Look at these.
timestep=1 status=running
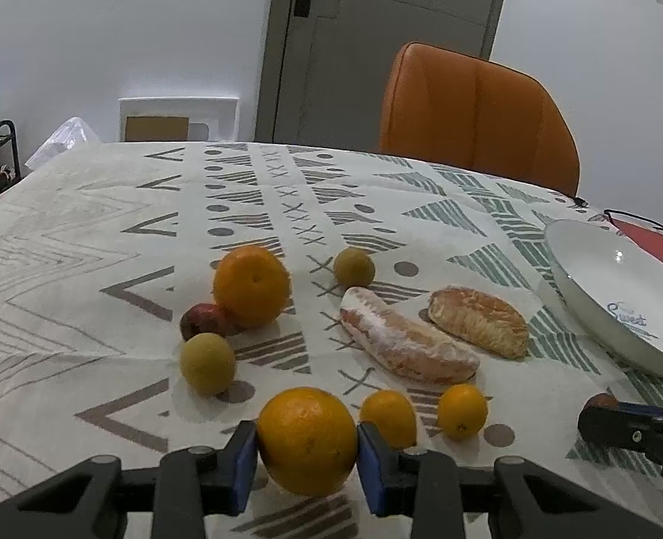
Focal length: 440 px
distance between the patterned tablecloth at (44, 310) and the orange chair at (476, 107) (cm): 82.6
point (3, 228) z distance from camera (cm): 27.9
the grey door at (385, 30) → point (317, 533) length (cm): 173.4
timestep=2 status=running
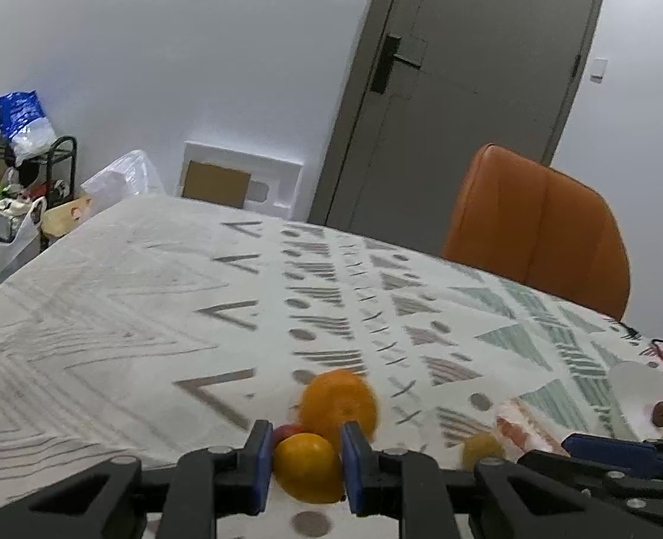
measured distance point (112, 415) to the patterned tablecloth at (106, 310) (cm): 9.5
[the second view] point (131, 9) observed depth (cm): 135.6
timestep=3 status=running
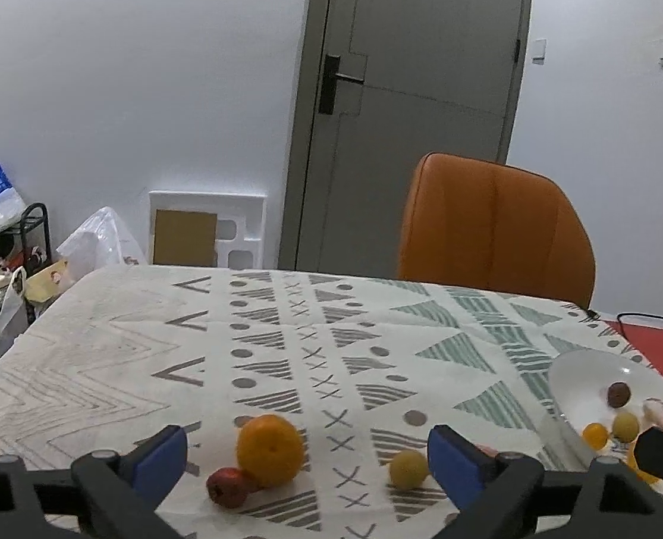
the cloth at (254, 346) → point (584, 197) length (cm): 129.9
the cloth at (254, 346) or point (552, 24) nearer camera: cloth at (254, 346)
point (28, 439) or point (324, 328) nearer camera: point (28, 439)
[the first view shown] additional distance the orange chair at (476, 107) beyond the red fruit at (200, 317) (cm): 60.2
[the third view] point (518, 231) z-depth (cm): 86.3
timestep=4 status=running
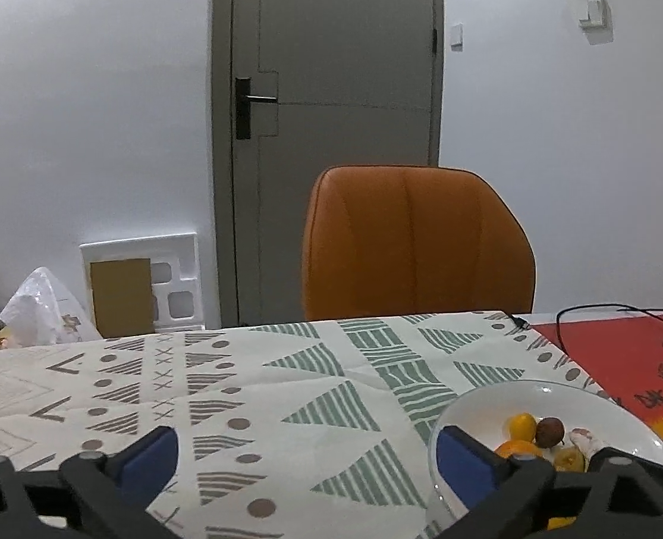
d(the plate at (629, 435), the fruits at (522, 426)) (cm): 9.9
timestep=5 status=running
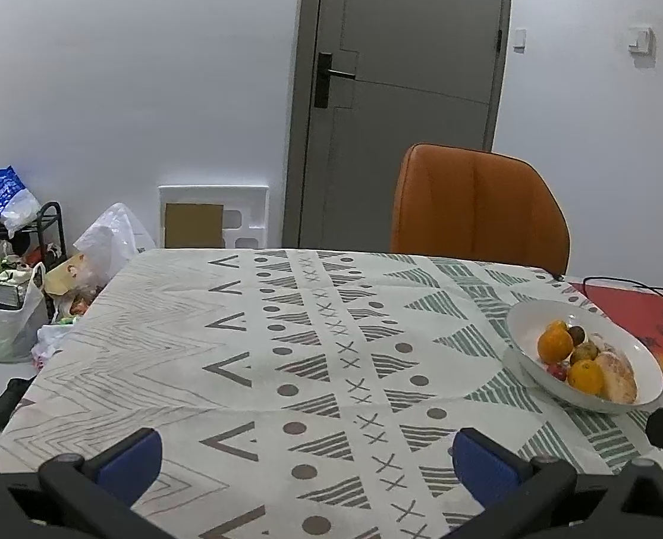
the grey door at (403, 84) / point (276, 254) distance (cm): 137.5
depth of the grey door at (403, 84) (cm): 172.8
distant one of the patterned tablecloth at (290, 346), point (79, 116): point (79, 116)
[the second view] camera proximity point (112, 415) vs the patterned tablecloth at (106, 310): point (112, 415)
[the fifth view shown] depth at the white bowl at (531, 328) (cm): 48.8
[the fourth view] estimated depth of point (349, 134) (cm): 165.4
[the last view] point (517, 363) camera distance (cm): 44.3
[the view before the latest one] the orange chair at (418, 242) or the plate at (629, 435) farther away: orange chair
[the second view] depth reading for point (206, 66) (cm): 148.8
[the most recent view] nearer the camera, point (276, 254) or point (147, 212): point (276, 254)
